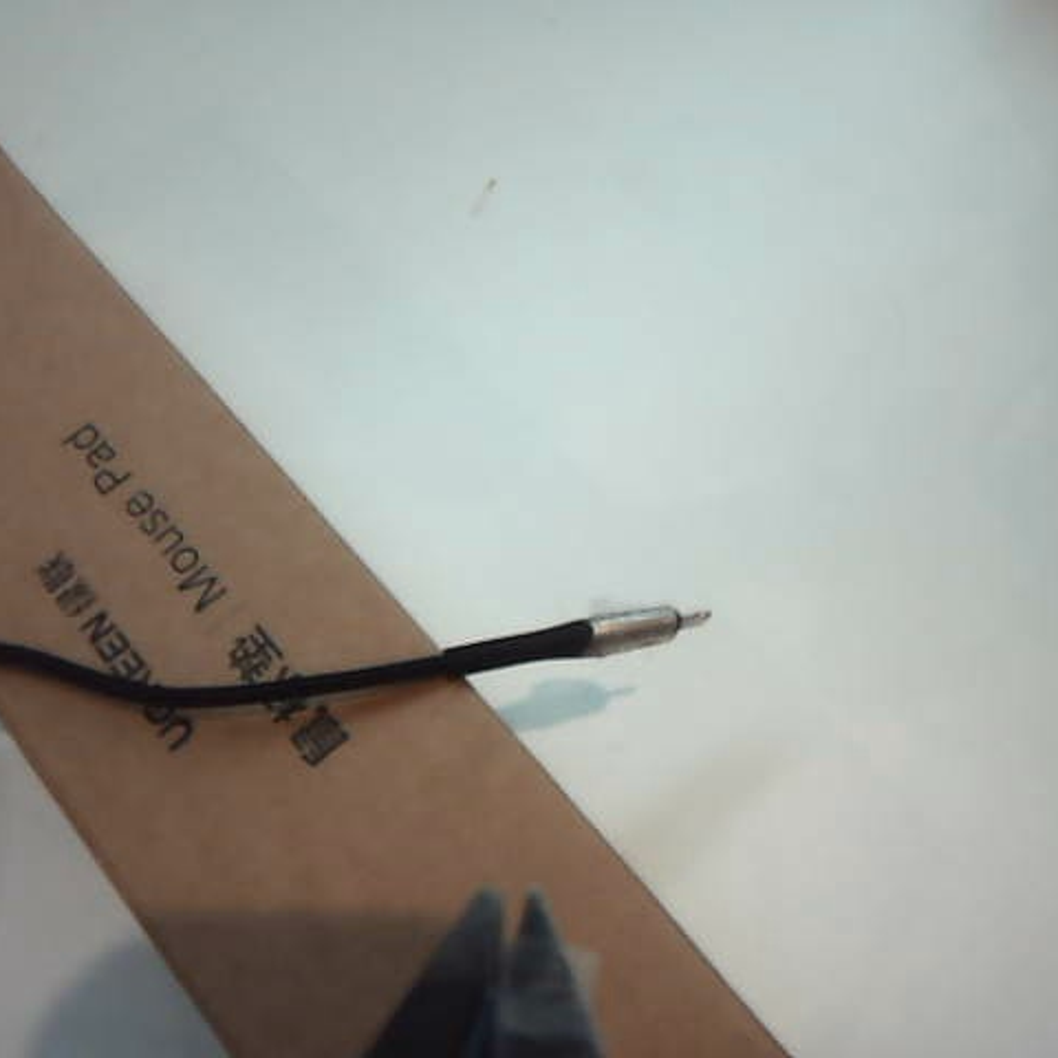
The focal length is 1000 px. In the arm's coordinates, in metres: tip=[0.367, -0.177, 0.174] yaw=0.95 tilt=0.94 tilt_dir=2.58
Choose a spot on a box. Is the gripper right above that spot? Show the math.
Box: pixel (148, 508)
Where the gripper would land: (580, 961)
Gap right in the picture ≈ -0.086 m
Gap up in the picture ≈ 0.079 m
Picture right, in the arm's axes = (cos(yaw), sin(yaw)) = (cos(0.95), sin(0.95)) = (0.582, 0.813)
Picture up, in the arm's axes = (-sin(yaw), cos(yaw)) = (-0.813, 0.582)
Move = gap right × picture right + gap up × picture up = -0.086 × (0.582, 0.813) + 0.079 × (-0.813, 0.582) = (-0.114, -0.024) m
New position = tip + move = (0.367, -0.177) + (-0.114, -0.024) = (0.253, -0.201) m
Length of the move = √((-0.114)² + (-0.024)²) = 0.116 m
Lined up (within 0.02 m)? 0.116 ≥ 0.02, so no
